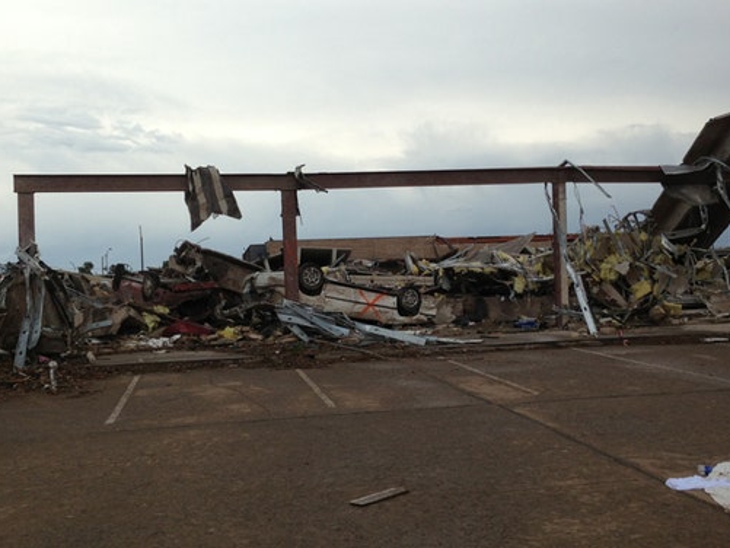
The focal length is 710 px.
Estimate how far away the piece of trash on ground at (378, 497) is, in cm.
477.0
